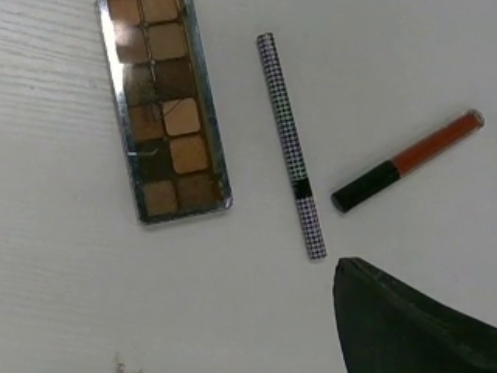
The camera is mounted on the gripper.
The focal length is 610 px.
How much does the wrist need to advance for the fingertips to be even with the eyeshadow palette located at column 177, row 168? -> Something like 137 mm.
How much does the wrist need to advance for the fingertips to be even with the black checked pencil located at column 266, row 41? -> Something like 200 mm.
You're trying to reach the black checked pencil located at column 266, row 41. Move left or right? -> Right, I think.
